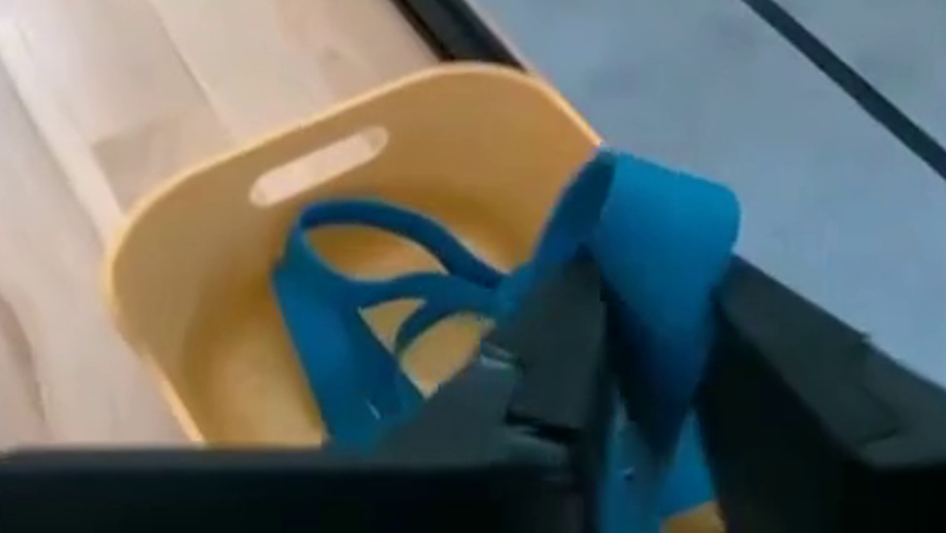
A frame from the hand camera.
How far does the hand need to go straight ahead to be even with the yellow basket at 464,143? ~16.7 cm
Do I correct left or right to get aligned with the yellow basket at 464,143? left
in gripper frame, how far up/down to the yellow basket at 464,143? 4.0 cm down
